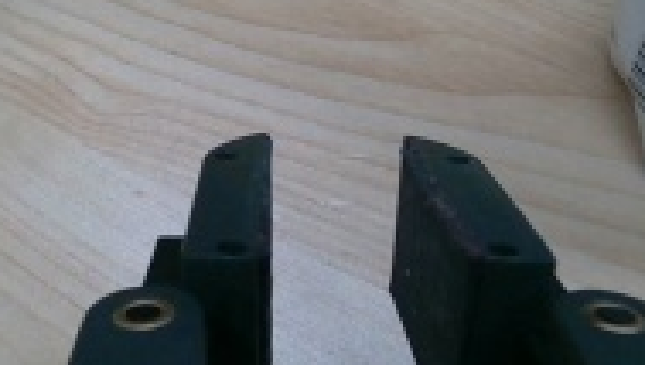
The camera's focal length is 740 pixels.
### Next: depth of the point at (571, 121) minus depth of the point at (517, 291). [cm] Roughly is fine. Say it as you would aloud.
Eleven centimetres

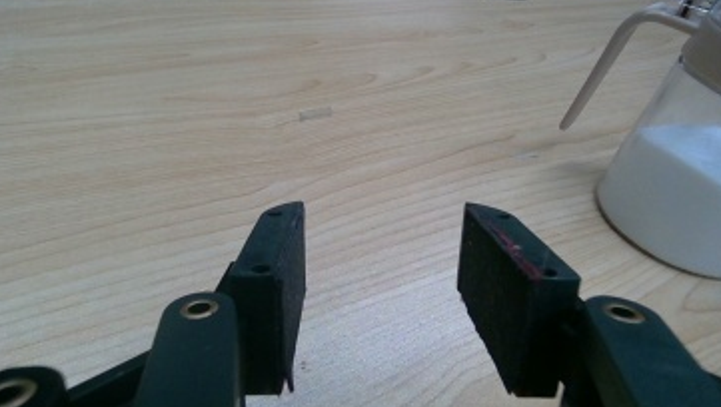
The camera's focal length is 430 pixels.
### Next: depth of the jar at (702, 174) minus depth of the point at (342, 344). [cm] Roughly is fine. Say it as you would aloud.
Three centimetres

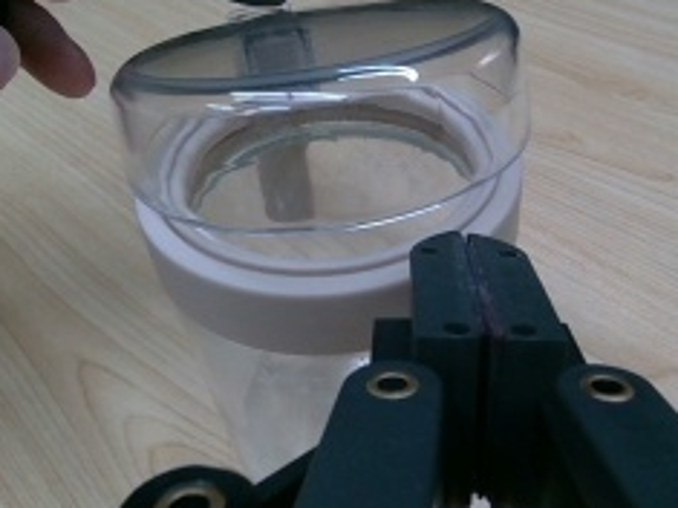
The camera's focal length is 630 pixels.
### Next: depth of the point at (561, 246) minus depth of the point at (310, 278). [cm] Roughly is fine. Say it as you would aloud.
Thirteen centimetres

